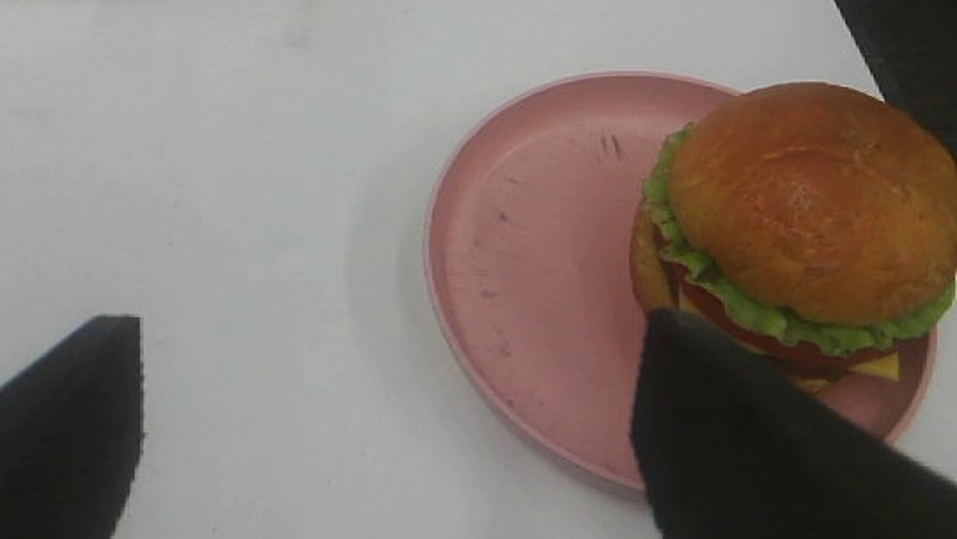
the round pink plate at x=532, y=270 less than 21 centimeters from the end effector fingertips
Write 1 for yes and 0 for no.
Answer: 0
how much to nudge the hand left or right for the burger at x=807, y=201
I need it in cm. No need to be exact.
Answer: 14 to the right
